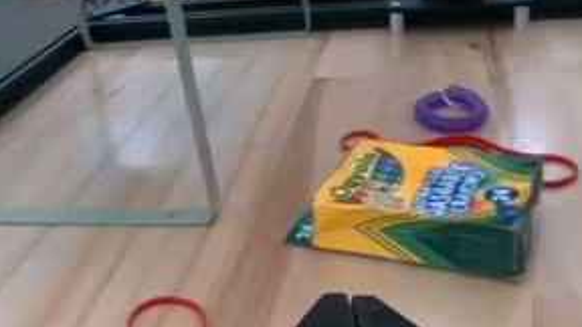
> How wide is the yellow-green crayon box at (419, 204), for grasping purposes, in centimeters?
10.0 cm
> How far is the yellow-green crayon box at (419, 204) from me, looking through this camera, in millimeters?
308 mm
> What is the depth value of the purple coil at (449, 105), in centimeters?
43.5 cm
